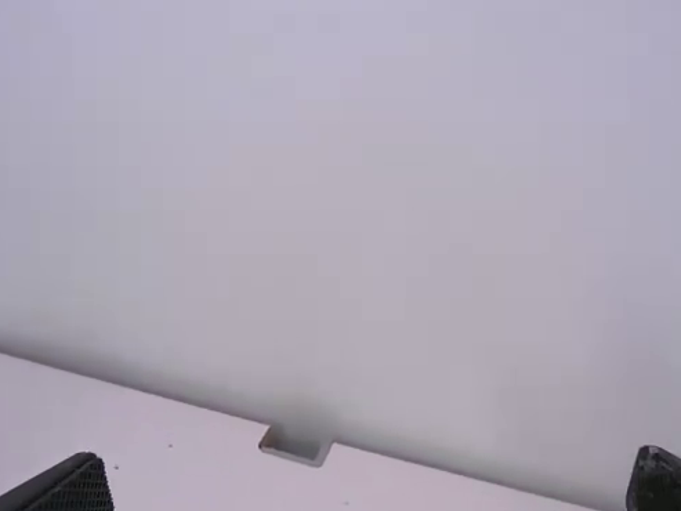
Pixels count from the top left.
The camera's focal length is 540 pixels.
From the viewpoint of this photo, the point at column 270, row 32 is 364mm away.
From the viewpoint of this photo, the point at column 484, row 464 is 473mm away.
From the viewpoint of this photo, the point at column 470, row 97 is 335mm away.
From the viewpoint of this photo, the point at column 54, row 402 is 560mm away.
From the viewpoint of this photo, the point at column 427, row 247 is 393mm away.
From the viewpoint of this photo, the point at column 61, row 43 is 430mm away.
